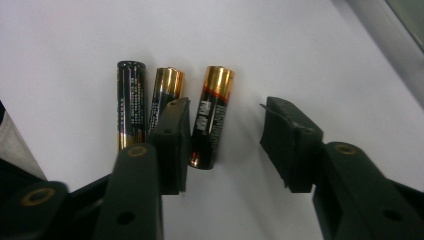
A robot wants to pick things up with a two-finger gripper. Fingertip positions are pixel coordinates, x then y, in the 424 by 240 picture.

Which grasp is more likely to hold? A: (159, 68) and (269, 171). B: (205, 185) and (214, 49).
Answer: B

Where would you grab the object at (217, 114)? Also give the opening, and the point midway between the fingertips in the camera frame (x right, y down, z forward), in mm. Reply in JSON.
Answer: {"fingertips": [[195, 186], [228, 49]], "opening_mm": 73, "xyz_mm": [0, -1, 113]}

